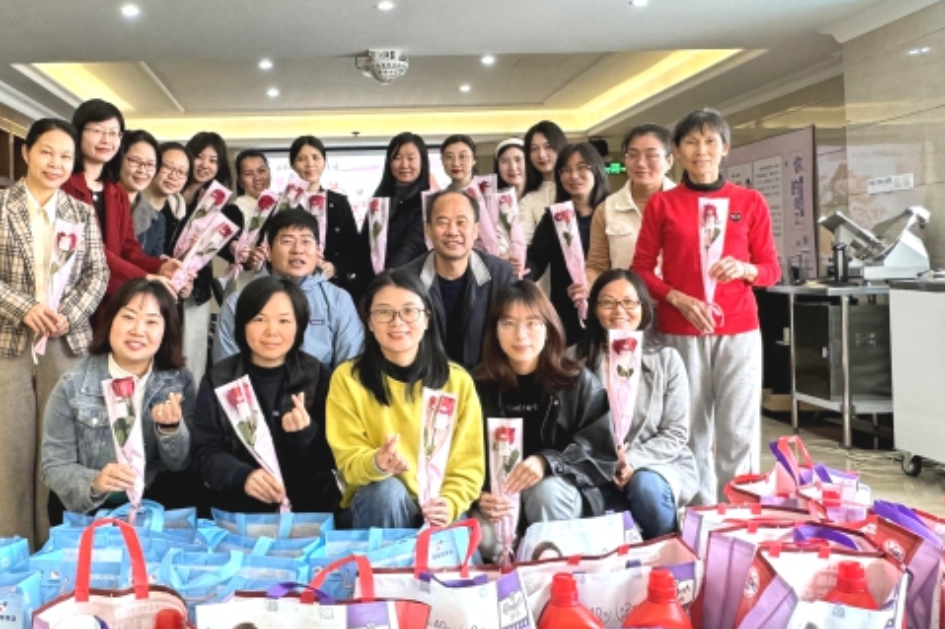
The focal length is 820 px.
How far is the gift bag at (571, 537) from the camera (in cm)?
169.1
